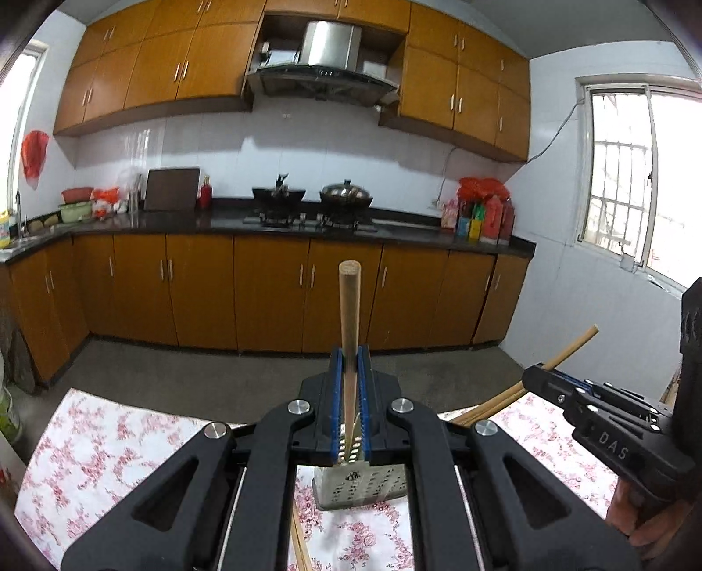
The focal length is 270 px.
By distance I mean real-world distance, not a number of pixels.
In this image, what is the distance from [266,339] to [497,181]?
2071 mm

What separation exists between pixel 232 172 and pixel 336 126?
2.521 feet

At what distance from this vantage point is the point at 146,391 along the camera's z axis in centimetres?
101.8

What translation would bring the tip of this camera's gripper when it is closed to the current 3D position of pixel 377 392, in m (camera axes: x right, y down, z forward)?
(0.010, 0.003, -0.040)

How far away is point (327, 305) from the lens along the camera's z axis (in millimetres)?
1461

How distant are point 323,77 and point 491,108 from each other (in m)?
1.17

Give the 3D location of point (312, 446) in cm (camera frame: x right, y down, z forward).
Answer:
(-1.1, 4.5, 6.6)

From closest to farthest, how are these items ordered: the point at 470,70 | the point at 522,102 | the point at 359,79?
1. the point at 359,79
2. the point at 470,70
3. the point at 522,102

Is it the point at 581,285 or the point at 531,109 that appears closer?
the point at 581,285

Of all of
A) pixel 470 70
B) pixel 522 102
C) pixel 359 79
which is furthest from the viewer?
pixel 522 102

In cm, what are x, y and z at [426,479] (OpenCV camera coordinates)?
(1.8, 4.6, 5.0)

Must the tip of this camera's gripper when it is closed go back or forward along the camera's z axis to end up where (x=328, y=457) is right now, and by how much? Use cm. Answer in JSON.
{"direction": "back", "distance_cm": 6.6}

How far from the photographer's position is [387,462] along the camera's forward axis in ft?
0.22

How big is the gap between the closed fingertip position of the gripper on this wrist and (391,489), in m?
0.27

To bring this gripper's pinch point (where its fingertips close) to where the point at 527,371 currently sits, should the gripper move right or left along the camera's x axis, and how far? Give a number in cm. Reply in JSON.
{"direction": "right", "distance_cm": 12.5}

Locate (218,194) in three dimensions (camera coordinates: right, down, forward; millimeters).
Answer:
(-892, -616, 1613)

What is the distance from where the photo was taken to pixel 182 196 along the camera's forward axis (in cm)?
149.7

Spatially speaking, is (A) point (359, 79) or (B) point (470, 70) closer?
(A) point (359, 79)

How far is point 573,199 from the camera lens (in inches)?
49.36

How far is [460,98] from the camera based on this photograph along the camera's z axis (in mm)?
1345

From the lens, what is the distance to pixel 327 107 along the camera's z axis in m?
1.56

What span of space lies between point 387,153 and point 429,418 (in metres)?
1.96

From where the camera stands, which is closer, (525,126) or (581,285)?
(581,285)

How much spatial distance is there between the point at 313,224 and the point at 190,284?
2.405 feet

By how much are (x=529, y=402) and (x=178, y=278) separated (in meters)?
1.54

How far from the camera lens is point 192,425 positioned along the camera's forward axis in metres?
0.34

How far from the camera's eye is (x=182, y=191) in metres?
1.49
